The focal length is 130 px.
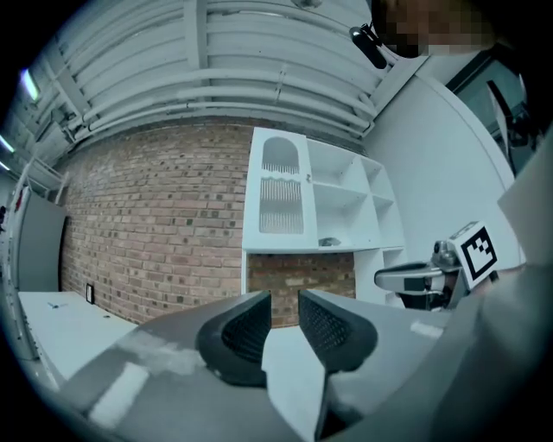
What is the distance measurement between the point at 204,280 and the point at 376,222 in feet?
3.379

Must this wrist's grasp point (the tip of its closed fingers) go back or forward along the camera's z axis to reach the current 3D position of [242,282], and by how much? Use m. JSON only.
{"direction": "forward", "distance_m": 0.319}

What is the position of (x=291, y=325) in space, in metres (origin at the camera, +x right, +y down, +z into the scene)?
(0.071, 0.620, 0.674)

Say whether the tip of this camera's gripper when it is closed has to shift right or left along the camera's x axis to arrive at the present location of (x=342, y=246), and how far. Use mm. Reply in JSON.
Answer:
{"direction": "right", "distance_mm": 275}

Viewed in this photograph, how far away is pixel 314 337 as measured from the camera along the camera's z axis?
3.18 inches

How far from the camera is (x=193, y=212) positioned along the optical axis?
734mm

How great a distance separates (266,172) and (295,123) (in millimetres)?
1038

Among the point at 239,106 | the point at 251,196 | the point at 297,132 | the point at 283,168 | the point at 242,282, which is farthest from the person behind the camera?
the point at 297,132

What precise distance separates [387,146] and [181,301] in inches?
83.99

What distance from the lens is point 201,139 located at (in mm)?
880

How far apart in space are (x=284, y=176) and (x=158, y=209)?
2.785 ft

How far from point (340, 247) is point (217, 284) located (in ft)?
2.227

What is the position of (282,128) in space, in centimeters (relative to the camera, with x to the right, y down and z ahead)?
(2.1, -92.3, 109.0)

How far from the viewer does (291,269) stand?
2.529ft

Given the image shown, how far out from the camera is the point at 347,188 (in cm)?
65.3

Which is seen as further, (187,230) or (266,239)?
(187,230)

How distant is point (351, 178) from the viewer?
818mm

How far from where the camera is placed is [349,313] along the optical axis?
0.061 m

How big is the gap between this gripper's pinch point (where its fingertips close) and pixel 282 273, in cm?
69.0

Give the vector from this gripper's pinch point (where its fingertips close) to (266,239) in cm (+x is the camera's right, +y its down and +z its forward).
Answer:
(-5.7, 0.5, 36.1)

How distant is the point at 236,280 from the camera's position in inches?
27.09

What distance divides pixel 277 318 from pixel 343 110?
69.33 inches

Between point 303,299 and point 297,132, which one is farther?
point 297,132

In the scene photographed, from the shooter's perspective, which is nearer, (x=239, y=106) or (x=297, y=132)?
(x=239, y=106)

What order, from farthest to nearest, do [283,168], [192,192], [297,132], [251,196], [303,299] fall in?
[297,132] → [192,192] → [283,168] → [251,196] → [303,299]

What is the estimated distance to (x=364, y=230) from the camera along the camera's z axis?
0.706m

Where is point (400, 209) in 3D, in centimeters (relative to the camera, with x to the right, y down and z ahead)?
(108.5, -12.9, 92.1)
